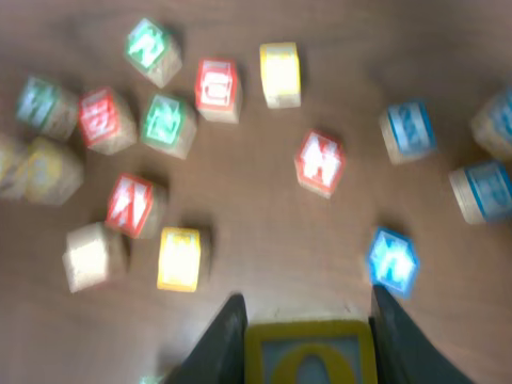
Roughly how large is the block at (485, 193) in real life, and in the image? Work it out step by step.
Physical span ≈ 4.3 cm
Opposite edges: (476, 165), (494, 220)
Apparent span = √((494 - 476)² + (220 - 165)²) = 58 px
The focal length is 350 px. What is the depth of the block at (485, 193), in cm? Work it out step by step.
Distance from the camera = focal length · physical span / apparent span = 350 · 4.3 / 58 = 25.9 cm
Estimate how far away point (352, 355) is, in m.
0.081
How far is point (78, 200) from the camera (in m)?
0.295
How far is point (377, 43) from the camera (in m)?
0.306
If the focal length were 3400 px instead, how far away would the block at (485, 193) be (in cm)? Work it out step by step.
Distance from the camera = focal length · physical span / apparent span = 3400 · 4.3 / 58 = 252.1 cm
